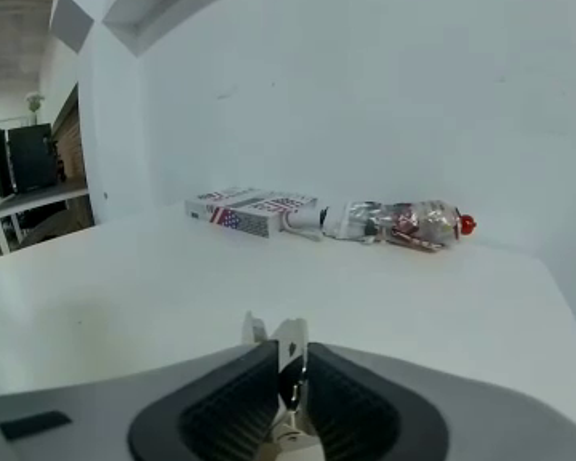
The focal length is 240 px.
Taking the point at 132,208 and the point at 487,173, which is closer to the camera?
the point at 487,173

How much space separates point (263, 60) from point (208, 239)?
42.3 centimetres

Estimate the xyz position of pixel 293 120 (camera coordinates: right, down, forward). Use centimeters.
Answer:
(1.2, -23.6, 49.1)

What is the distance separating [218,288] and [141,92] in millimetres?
1009

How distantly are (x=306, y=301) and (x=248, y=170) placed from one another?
1.474 feet

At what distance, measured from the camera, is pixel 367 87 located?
382 millimetres

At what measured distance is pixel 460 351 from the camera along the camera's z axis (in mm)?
162

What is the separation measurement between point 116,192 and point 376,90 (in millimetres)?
1032

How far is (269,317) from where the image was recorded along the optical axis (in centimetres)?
21.8

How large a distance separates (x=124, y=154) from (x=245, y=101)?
671 millimetres

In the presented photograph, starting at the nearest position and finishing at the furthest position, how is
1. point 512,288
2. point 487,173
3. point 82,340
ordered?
point 82,340, point 512,288, point 487,173

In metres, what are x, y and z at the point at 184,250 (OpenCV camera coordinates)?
(-0.160, 0.031, 0.358)

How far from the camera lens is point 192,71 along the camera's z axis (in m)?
0.626

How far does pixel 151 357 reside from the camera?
16.6cm

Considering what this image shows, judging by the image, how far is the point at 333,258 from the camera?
1.072 feet

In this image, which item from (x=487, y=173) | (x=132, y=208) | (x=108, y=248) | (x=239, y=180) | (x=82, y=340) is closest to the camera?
(x=82, y=340)

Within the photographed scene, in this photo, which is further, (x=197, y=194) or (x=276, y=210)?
(x=197, y=194)

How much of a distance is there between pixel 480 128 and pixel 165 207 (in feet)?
2.318

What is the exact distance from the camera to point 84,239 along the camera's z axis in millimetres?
403

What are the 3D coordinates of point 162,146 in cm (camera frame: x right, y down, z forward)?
(-47.8, -31.8, 83.0)

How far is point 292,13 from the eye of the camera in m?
0.407

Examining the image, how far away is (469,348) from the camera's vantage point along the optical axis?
163 mm

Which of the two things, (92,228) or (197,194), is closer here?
(92,228)
